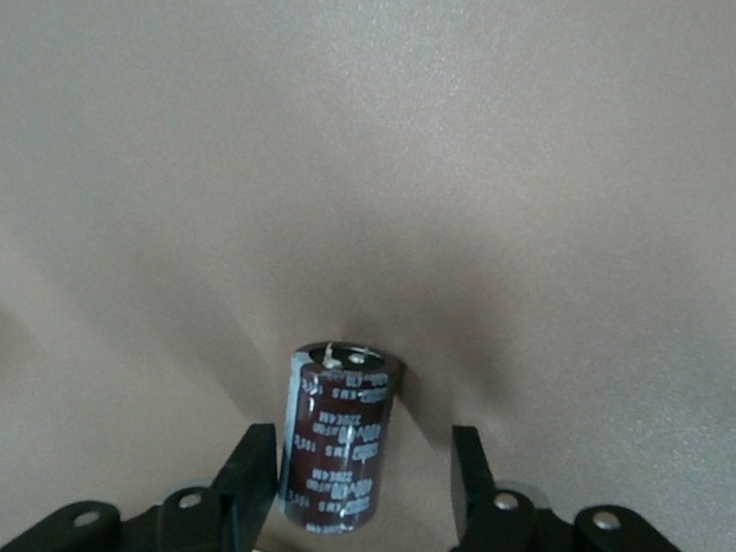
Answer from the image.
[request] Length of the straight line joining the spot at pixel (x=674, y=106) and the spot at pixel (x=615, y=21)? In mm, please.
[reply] Somewhere around 28 millimeters.
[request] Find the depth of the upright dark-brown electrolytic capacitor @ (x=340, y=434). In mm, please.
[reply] It's roughly 140 millimeters from the lens.
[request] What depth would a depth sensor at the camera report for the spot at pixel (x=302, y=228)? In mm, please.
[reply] I'd estimate 165 millimeters.
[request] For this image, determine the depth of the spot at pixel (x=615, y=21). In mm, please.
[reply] The depth is 139 millimeters.
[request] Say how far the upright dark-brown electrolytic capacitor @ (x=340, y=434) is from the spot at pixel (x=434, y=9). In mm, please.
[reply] About 118 millimeters, straight-line.
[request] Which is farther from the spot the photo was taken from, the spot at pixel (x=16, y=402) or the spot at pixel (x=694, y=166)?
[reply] The spot at pixel (x=16, y=402) is the farther one.
